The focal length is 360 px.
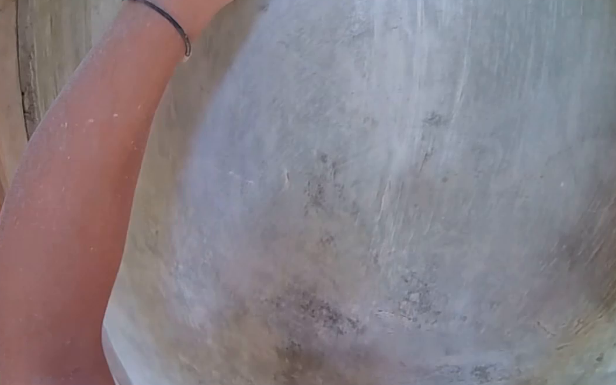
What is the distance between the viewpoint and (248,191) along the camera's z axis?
28.2cm

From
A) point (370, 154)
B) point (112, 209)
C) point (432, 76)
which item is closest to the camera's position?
point (112, 209)

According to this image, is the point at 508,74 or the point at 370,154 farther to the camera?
the point at 370,154

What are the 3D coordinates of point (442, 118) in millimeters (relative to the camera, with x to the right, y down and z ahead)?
(80, -44, 200)

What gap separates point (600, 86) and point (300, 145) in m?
0.201

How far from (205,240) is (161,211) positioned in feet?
0.188

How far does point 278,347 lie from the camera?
0.353 m

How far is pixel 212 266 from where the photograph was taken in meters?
0.341

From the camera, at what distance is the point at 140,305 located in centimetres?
44.2

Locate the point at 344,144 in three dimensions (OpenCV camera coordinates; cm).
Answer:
(2.4, -3.1, 23.3)

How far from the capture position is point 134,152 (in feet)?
0.526

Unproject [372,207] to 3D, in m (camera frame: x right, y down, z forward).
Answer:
(0.044, 0.010, 0.243)

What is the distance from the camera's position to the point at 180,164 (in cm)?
30.1

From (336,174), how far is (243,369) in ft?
0.979

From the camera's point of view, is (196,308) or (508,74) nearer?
(508,74)

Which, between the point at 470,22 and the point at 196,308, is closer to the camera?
the point at 470,22

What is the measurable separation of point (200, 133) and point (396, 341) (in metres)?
0.239

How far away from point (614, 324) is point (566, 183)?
14.3 cm

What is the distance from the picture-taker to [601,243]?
0.181 metres

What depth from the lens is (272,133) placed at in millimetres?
251

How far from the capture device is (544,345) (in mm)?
227

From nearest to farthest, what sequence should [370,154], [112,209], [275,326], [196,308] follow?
[112,209], [370,154], [275,326], [196,308]

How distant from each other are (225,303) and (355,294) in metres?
0.151
